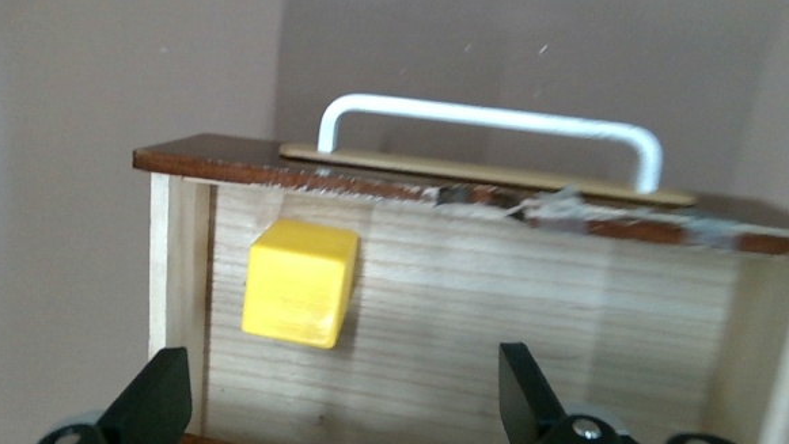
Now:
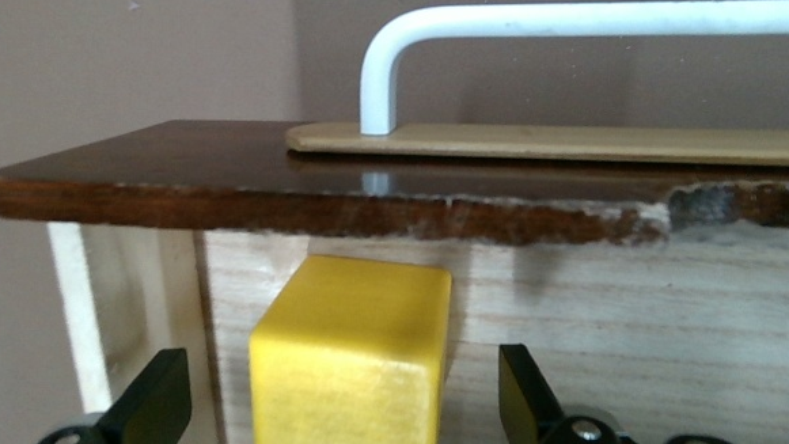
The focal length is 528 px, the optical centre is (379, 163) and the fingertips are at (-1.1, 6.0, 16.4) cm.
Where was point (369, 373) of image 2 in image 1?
[310, 267]
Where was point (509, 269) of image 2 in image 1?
[390, 234]
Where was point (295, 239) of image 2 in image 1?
[271, 209]
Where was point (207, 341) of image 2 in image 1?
[207, 269]
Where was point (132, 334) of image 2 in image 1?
[178, 249]
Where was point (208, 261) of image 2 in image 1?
[216, 218]
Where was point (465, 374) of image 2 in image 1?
[362, 296]
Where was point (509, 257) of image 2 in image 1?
[390, 227]
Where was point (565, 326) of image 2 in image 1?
[417, 269]
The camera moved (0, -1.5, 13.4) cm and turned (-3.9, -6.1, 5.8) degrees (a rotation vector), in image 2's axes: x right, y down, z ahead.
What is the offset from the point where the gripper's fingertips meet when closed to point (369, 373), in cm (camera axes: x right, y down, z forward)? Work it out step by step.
In image 1: (310, 267)
Lens distortion: small
With the camera's turn undone = (310, 267) rotated by (3.9, 6.1, -5.8) degrees = (376, 233)
Disparity in y = 233 - 373 = -140 px
Pixels from centre = 233 - 163 = 70 px
Depth = (focal length * move down - pixels from centre * move ahead) / disparity = (528 * (-1.5) - 70 * 13.4) / (-140) = (-792 - 938) / (-140) = -1730 / (-140) = 12.4 cm
Right of the camera = (x - centre x) * depth / focal length = (369 - 379) * 12.4 / 528 = -0.2 cm
Down from the camera = (y - centre y) * depth / focal length = (373 - 163) * 12.4 / 528 = 4.9 cm
Offset = (right, down, depth) - fingertips = (-0.2, 4.9, 12.4) - (-1.1, 6.0, 16.4) = (0.9, -1.1, -4.0) cm
Between the fingers? maybe
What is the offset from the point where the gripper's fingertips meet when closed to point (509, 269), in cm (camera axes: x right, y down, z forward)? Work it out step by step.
In image 1: (390, 234)
Lens distortion: small
With the camera's turn undone = (390, 234) rotated by (3.9, 6.1, -5.8) degrees = (452, 194)
Disparity in y = 194 - 269 = -75 px
Pixels from centre = 194 - 163 = 31 px
Depth = (focal length * move down - pixels from centre * move ahead) / disparity = (528 * (-1.5) - 31 * 13.4) / (-75) = (-792 - 415.4) / (-75) = -1207.4 / (-75) = 16.1 cm
Right of the camera = (x - centre x) * depth / focal length = (509 - 379) * 16.1 / 528 = 4.0 cm
Down from the camera = (y - centre y) * depth / focal length = (269 - 163) * 16.1 / 528 = 3.2 cm
Offset = (right, down, depth) - fingertips = (4.0, 3.2, 16.1) - (-1.1, 6.0, 16.4) = (5.1, -2.8, -0.3) cm
Between the fingers? no
